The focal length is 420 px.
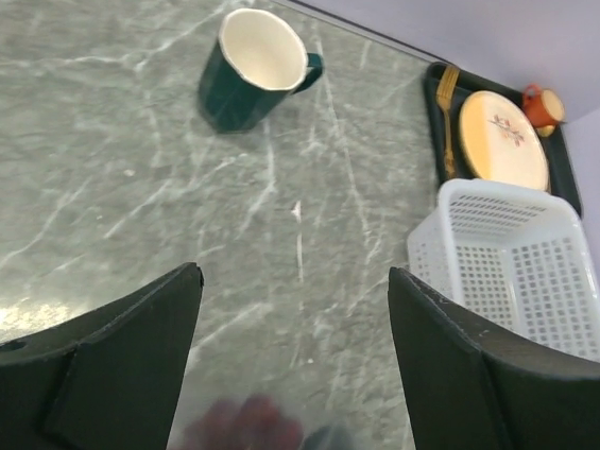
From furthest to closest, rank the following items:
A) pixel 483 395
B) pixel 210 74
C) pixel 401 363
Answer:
pixel 210 74 > pixel 401 363 > pixel 483 395

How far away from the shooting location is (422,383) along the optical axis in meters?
0.105

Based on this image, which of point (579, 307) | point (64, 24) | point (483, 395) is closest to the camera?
point (483, 395)

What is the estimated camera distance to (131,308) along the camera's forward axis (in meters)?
0.101

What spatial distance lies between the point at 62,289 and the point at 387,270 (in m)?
0.342

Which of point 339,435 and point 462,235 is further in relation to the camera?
point 462,235

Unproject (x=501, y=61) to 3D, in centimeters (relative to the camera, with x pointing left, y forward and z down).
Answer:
(-33.8, 68.2, -27.5)

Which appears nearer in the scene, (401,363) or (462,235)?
(401,363)

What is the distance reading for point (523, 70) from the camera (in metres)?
0.699

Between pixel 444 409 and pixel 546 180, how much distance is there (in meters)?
0.743

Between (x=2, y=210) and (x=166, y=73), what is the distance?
0.206 m

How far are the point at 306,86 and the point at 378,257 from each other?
0.216 metres

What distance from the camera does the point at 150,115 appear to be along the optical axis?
421mm

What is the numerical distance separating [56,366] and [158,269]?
1.078 feet

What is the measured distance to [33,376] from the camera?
6.2cm

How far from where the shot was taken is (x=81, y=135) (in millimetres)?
385

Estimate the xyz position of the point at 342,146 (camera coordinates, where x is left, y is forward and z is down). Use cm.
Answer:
(-5.4, 52.7, -9.9)

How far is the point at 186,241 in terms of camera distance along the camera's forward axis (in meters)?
0.402

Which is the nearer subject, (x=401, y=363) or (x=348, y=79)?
(x=401, y=363)

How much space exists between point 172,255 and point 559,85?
73.5cm

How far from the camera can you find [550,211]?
535 mm

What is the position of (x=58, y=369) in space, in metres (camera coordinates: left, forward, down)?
(0.039, 0.068, 0.024)

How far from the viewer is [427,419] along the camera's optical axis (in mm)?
100
